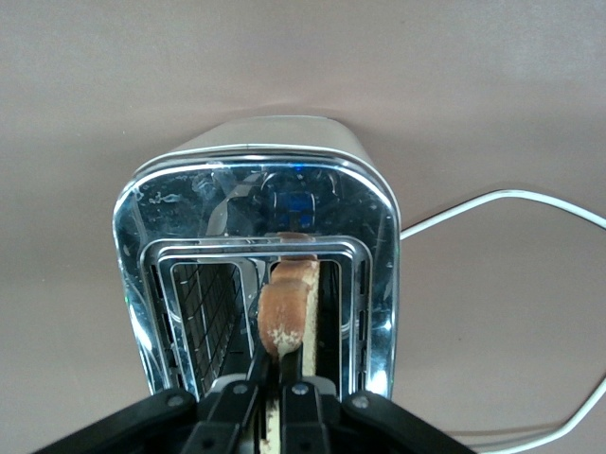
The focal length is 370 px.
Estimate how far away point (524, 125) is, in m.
0.332
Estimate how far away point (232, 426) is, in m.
0.093
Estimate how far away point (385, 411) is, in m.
0.104
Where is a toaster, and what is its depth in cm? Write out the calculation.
Location: (209, 215)
Edges: (119, 258), (399, 256)
Span in pixels = √((399 − 119)² + (258 − 256)²) = 280 px
Actual span ≈ 14.6 cm
Depth = focal length × actual span ÷ span in pixels = 370 × 14.6 ÷ 280 = 19.3 cm
